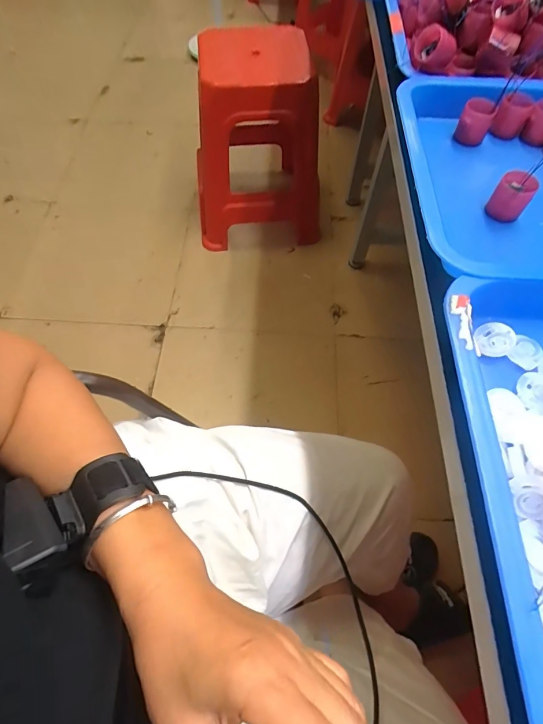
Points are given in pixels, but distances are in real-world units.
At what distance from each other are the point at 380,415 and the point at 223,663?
3.128ft

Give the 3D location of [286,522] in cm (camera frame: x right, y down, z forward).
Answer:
(1.7, 18.0, 44.0)

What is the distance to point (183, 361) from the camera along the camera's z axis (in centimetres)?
116.2

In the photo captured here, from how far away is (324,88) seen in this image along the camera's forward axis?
243.3 centimetres

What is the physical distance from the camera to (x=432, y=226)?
302 millimetres

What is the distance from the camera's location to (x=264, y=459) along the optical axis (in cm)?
47.1

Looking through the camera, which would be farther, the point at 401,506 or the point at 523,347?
the point at 401,506

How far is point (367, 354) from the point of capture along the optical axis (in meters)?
1.167

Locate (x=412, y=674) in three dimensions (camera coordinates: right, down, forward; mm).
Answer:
(175, 389, 486)

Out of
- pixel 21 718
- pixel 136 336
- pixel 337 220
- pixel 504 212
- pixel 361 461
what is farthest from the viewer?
pixel 337 220

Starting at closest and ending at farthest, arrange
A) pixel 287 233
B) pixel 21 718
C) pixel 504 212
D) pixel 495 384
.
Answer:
1. pixel 21 718
2. pixel 495 384
3. pixel 504 212
4. pixel 287 233

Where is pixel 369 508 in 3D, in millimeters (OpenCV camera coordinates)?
(120, 180, 481)

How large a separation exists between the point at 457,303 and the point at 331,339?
0.952 meters

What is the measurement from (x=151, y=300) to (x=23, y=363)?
4.078 feet

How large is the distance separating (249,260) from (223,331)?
1.268ft

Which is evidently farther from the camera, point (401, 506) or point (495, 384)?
point (401, 506)

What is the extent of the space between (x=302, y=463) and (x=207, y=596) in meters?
0.271

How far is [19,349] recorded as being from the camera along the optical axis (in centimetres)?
29.8

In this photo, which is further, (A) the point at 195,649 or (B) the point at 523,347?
(B) the point at 523,347

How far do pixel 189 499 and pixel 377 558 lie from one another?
0.298 meters

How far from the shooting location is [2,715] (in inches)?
6.92

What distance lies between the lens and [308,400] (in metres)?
1.118

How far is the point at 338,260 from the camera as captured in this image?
136.2 centimetres
